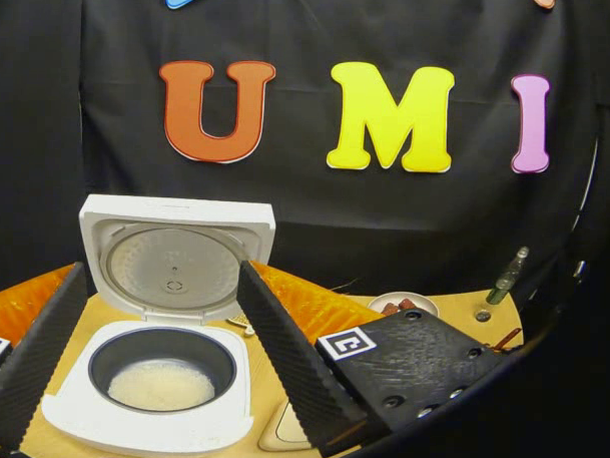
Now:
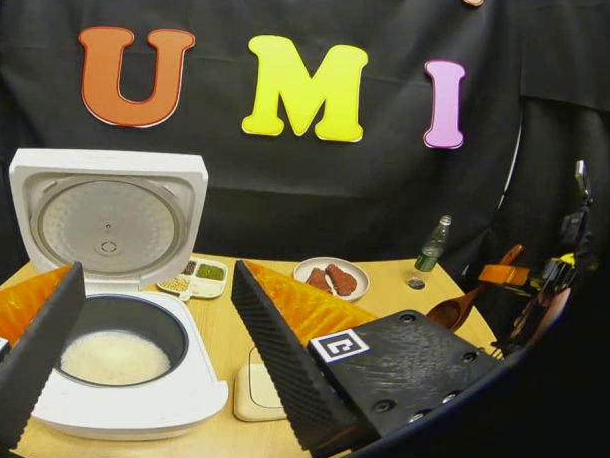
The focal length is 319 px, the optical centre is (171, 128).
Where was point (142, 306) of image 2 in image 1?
[197, 339]
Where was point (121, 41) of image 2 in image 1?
[201, 75]
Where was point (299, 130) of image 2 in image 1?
[386, 162]
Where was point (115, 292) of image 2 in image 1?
[175, 326]
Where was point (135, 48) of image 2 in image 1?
[215, 82]
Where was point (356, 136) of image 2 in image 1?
[444, 166]
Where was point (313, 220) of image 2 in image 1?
[395, 256]
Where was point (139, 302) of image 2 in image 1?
[195, 335]
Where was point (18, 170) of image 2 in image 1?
[87, 215]
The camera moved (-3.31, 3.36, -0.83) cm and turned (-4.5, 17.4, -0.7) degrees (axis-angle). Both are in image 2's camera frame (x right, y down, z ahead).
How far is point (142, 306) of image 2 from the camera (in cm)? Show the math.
Same point in image 1: (197, 339)
Lens distortion: too large to triangulate
Estimated depth ≈ 38.5 cm
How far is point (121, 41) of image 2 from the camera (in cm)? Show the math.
Same point in image 1: (201, 75)
Lens distortion: too large to triangulate
Estimated depth ≈ 82.4 cm
